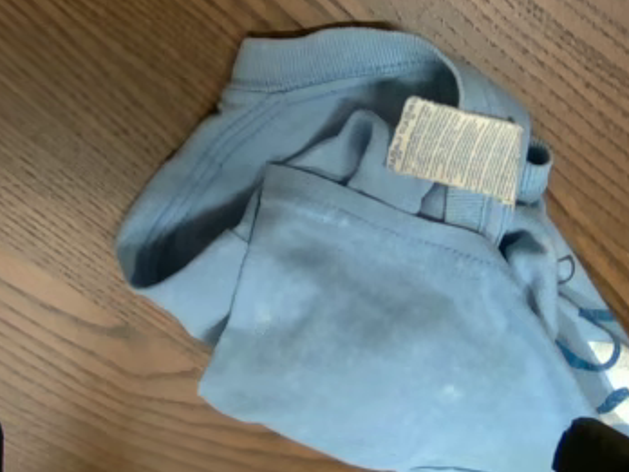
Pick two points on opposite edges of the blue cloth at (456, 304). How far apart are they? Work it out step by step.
Real size ~ 13.6 cm
Edge pixels: (279, 431), (557, 232)
Size in the image = sqrt((557 - 279)**2 + (431 - 232)**2) = 342 px
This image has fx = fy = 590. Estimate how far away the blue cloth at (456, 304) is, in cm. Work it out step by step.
Distance = focal length * real size / size in the image = 590 * 13.6 / 342 = 23.5 cm
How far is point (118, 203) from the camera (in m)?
0.23
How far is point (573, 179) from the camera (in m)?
0.24
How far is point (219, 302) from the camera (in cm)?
21.8
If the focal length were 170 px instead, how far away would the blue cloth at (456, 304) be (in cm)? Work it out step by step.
Distance = focal length * real size / size in the image = 170 * 13.6 / 342 = 6.8 cm
